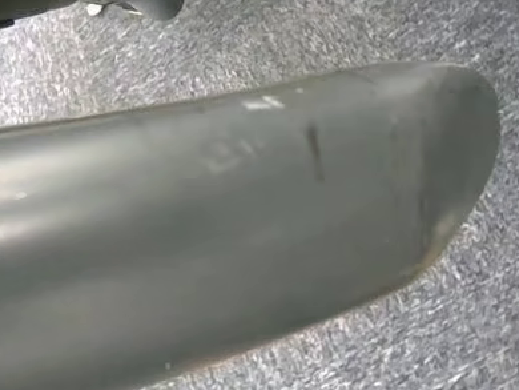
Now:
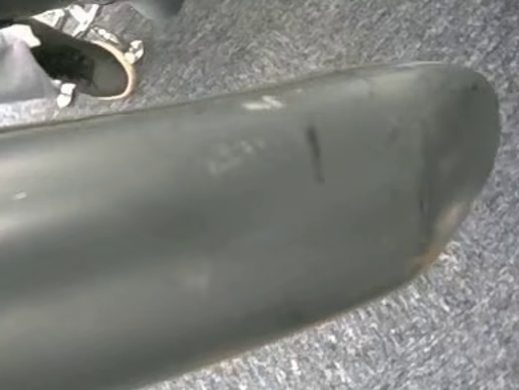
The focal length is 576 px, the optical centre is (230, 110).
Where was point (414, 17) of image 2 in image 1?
out of view
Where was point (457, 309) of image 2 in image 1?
[468, 279]
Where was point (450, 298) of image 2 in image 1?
[463, 267]
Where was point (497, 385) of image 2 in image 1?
[496, 358]
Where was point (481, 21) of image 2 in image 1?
out of view
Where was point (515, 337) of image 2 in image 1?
out of view
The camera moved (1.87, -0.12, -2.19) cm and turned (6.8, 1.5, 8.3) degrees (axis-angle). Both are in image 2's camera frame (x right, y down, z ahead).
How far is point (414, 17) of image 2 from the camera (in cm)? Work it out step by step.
Match in image 1: out of view, so can't triangulate
Depth by eye ≈ 66.9 cm
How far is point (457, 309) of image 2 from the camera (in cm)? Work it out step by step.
Match in image 1: (468, 279)
Lens distortion: small
Corrected for the turn = (468, 279) rotated by (-6.8, -1.5, -8.3) degrees = (487, 317)
Shift in x = 487 − 457 = 30 px
Pixels from centre = 487 − 230 = 257 px
Depth = (focal length × move right − pixels from centre × move ahead) / shift = (576 × 1.87 − 257 × (-2.19)) / 30 = (1077.12 − (-562.83)) / 30 = 1639.95 / 30 = 54.7 cm
